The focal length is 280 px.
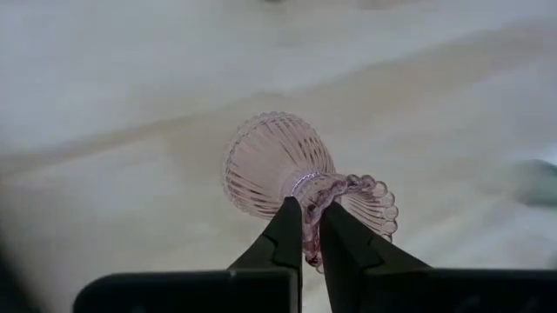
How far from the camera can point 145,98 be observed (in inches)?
7.69

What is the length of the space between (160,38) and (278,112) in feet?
0.33

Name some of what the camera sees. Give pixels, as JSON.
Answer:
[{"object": "pinkish glass candle stick holder", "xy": [275, 163]}]

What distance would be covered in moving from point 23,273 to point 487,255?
1.640 ft

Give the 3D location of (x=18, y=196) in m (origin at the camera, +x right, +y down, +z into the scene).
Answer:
(-0.171, 0.024, 0.182)

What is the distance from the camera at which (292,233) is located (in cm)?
7.7

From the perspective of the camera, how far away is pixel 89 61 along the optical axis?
17.9 centimetres

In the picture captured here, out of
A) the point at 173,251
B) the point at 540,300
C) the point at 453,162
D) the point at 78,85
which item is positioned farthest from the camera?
the point at 453,162

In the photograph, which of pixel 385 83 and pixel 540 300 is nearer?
pixel 540 300

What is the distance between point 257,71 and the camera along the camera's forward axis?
0.22 m

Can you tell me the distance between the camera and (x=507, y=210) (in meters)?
0.37

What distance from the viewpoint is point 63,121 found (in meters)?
0.18

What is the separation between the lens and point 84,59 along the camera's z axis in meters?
0.18

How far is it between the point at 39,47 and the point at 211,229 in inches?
6.61

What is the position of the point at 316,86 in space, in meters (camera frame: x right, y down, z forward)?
(0.030, -0.062, 0.238)

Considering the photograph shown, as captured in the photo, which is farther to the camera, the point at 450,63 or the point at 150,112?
the point at 450,63

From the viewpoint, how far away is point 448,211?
0.33 m

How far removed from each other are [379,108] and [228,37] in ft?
0.49
